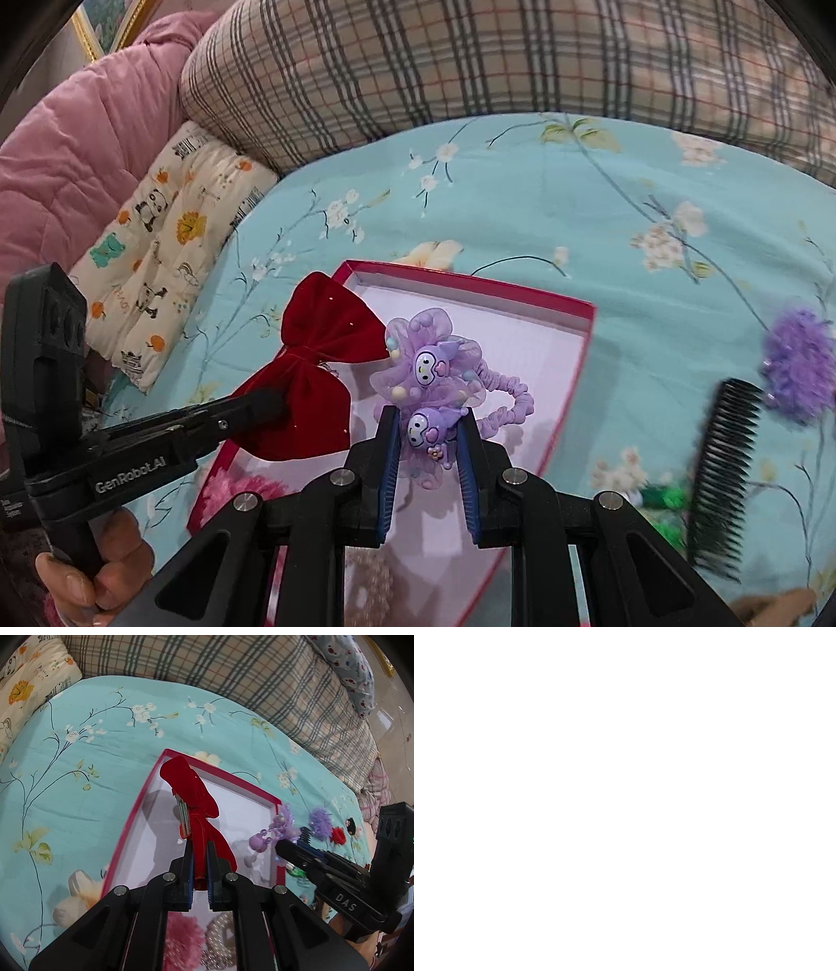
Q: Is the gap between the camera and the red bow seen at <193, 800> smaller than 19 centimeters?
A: Yes
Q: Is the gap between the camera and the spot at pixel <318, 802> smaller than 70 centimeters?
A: Yes
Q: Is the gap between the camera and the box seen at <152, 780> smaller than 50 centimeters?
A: Yes
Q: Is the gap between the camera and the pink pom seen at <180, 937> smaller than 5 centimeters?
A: No
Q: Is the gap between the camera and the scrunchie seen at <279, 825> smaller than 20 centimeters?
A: Yes
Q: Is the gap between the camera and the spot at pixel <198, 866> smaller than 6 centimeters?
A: No
